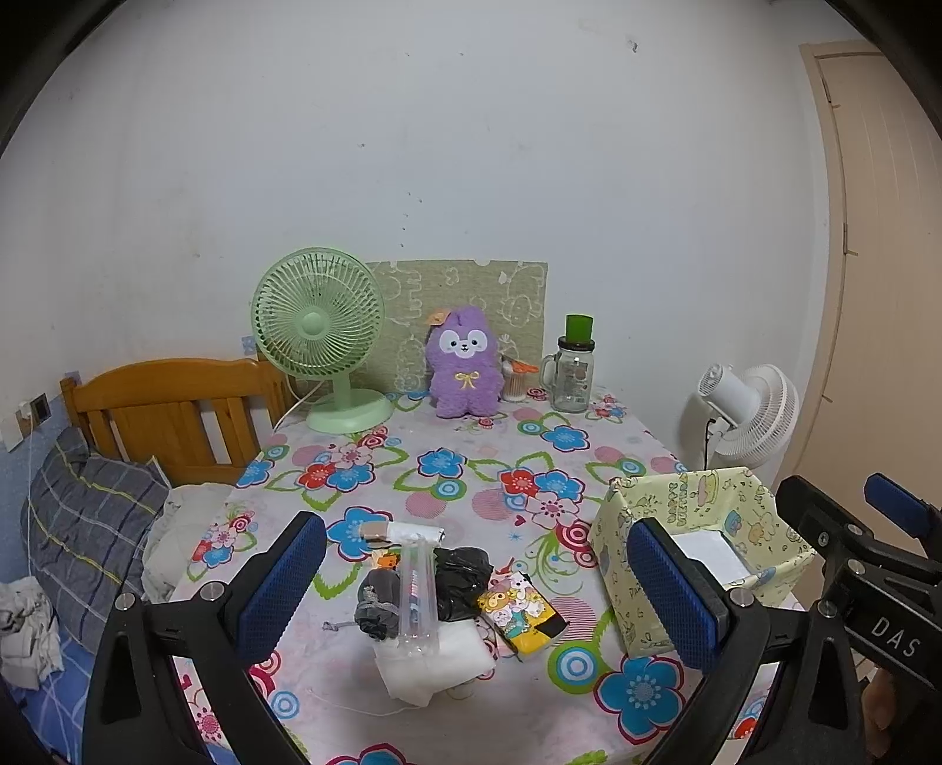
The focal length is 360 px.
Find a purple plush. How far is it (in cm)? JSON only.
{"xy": [465, 370], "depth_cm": 66.6}
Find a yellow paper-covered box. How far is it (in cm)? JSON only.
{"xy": [701, 505], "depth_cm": 35.1}
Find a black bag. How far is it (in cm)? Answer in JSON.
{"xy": [461, 579], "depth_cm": 29.0}
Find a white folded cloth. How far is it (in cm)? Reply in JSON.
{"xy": [435, 661], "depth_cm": 23.8}
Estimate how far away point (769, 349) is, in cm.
85.8
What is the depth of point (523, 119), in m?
0.571
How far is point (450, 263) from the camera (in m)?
0.699
